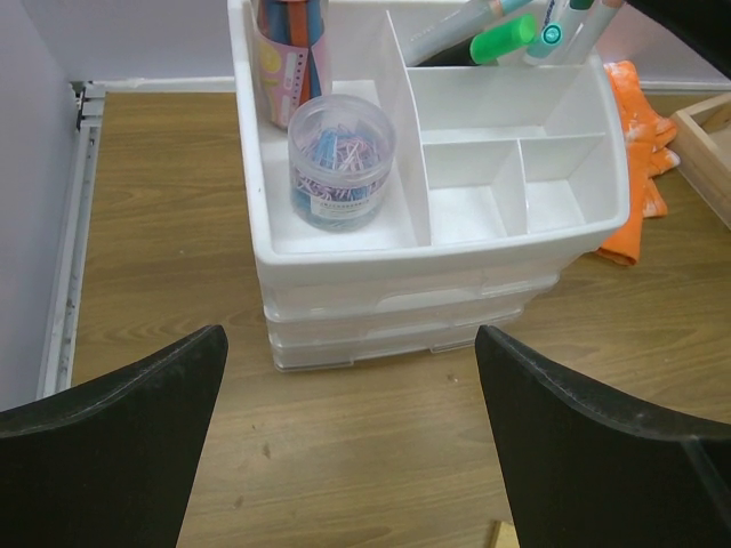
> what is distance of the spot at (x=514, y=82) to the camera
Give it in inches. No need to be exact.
12
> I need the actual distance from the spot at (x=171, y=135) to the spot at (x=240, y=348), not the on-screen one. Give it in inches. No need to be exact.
11
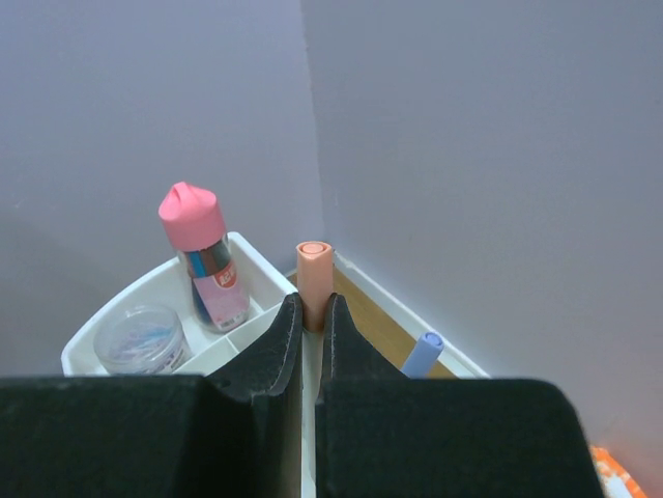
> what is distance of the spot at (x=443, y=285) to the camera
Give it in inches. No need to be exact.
22
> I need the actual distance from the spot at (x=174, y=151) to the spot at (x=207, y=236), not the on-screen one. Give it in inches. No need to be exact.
12
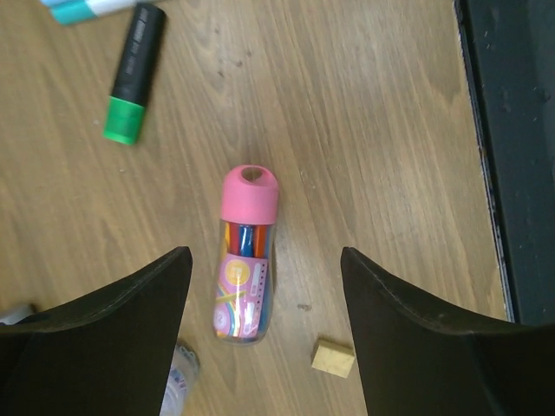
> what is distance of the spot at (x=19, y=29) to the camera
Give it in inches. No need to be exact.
11
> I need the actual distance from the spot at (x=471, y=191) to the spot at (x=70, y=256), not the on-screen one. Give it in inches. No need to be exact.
14
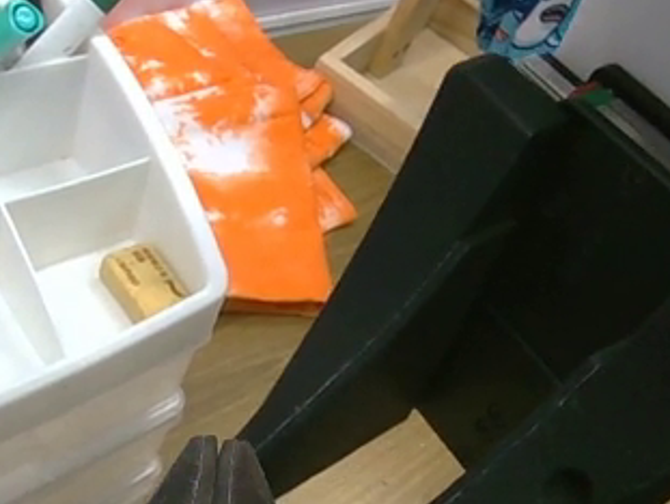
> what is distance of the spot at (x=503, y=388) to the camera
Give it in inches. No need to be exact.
8
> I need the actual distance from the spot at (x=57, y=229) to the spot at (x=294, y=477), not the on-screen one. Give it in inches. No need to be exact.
7
